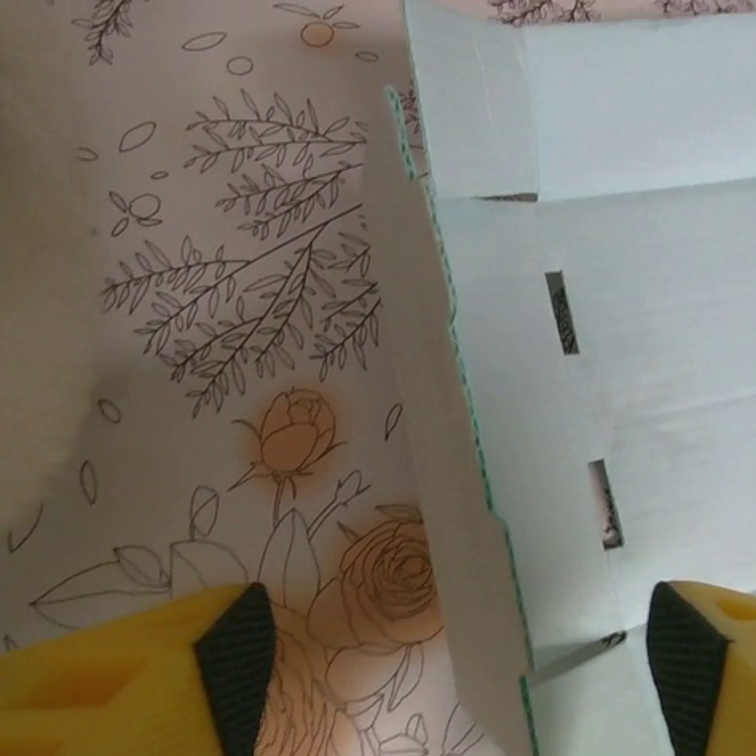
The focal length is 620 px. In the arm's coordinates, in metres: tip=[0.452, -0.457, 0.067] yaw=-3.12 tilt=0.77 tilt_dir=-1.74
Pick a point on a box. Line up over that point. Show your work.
Box: pixel (665, 263)
Where the gripper would land: (427, 601)
Offset right in the picture: about 0.062 m
Offset up in the picture: about 0.081 m
Picture right, in the arm's axes = (cos(yaw), sin(yaw)) = (cos(-3.12), sin(-3.12)) = (-1.000, -0.022)
Picture up, in the arm's axes = (-sin(yaw), cos(yaw)) = (0.022, -1.000)
Move = offset right * picture right + offset up * picture up = 0.062 * (-1.000, -0.022) + 0.081 * (0.022, -1.000) = (-0.060, -0.082) m
New position = tip + move = (0.452, -0.457) + (-0.060, -0.082) = (0.392, -0.539) m
Length of the move = sqrt((-0.060)^2 + (-0.082)^2) = 0.102 m
Lined up before moving (within 0.02 m)? 0.102 >= 0.02, so no
